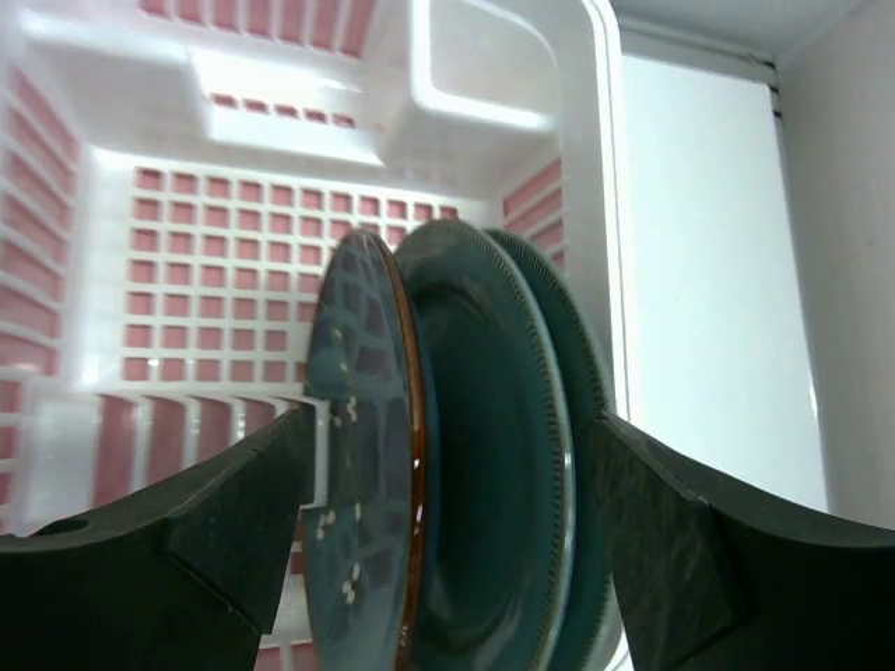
**Would a rightward motion of the gripper carry it away from the greyer plate at (581, 378)?
(A) Yes
(B) No**
B

**Does 4.5 cm of forward motion undershoot the dark teal plate at (490, 475), in terms of where the gripper's fingertips end up?
(A) No
(B) Yes**
A

**Given the location of the greyer plate at (581, 378), what camera-frame translation (left/right, up/down, forward/back) would bring the dark teal plate at (490, 475) to it?
(A) 2.8 cm to the right, 4.0 cm up, 3.2 cm back
(B) 2.8 cm to the right, 4.0 cm down, 3.2 cm back
(C) 2.8 cm to the left, 4.0 cm up, 3.2 cm back
(D) 2.8 cm to the left, 4.0 cm down, 3.2 cm back**
A

